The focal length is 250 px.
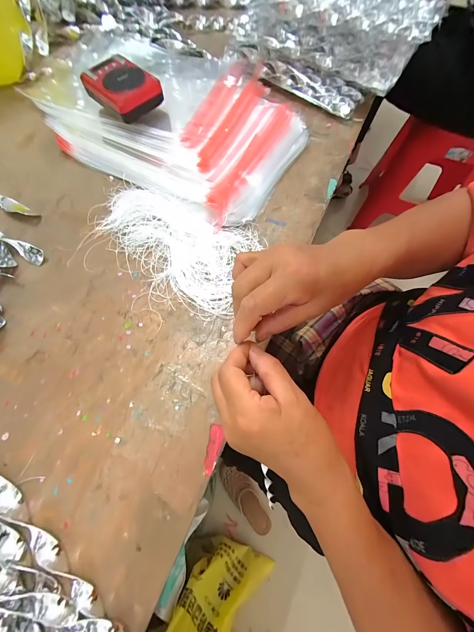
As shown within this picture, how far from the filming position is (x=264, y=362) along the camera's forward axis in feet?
0.68

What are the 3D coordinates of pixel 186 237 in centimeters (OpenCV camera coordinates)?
(-7.1, -11.0, 35.5)

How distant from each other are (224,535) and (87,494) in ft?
2.45

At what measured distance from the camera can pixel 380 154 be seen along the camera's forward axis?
1334 mm

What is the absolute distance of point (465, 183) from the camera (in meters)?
0.98

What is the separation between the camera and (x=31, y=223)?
15.78 inches

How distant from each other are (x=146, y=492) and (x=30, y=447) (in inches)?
5.56

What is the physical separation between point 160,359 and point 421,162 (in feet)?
3.93

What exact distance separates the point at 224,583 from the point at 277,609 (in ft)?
0.65

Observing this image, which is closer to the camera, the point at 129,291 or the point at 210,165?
the point at 129,291

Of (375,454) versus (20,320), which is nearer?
(375,454)

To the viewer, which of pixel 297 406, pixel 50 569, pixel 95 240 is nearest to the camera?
pixel 297 406

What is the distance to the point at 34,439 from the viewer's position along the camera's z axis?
0.924 ft

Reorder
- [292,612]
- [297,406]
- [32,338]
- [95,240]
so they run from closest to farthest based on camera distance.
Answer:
[297,406] < [32,338] < [95,240] < [292,612]

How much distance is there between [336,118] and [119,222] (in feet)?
1.34

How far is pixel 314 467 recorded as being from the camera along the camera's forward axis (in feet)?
0.57

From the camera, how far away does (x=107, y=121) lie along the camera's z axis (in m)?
0.45

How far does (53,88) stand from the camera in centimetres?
52.3

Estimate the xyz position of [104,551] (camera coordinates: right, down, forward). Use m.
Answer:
(-0.127, 0.226, 0.243)

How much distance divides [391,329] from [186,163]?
389mm

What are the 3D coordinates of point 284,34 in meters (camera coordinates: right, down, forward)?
(0.083, -0.494, 0.444)

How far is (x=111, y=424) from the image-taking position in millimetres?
284

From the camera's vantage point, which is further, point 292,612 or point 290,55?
point 292,612
